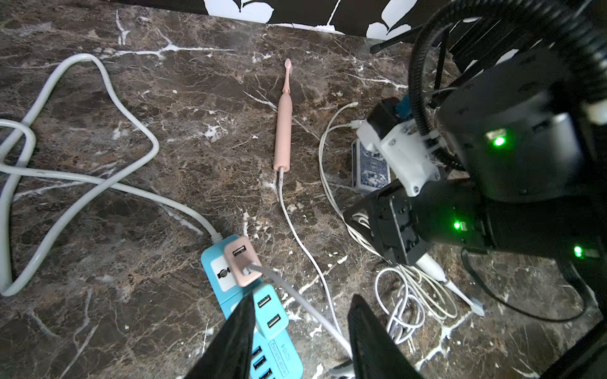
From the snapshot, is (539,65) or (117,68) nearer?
(539,65)

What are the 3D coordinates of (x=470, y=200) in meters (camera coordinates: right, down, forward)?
(0.132, 0.012, 0.163)

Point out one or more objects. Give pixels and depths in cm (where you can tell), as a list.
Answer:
- white cable (304, 249)
- pink USB adapter (241, 262): 20.0 cm
- teal power strip (279, 328): 19.1 cm
- pink toothbrush (283, 138): 33.3 cm
- marble table (114, 249): 23.6 cm

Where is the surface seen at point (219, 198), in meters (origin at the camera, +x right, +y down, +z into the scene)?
(-0.107, 0.019, 0.290)

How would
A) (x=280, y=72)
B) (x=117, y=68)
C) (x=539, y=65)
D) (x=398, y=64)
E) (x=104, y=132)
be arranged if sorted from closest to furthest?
(x=539, y=65) → (x=104, y=132) → (x=117, y=68) → (x=280, y=72) → (x=398, y=64)

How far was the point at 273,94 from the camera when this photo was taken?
0.384 metres

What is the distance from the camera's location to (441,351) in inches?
12.10

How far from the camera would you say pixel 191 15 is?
0.392 metres

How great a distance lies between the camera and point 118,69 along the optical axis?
312 millimetres

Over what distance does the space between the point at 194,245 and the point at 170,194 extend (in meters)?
0.069

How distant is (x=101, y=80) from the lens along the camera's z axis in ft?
0.978

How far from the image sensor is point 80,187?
0.246 m

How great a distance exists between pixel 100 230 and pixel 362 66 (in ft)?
1.791

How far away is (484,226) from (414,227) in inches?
2.24

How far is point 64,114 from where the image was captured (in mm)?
269

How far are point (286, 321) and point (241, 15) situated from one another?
531mm

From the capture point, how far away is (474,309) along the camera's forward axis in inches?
13.23

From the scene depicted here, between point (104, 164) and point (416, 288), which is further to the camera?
point (416, 288)
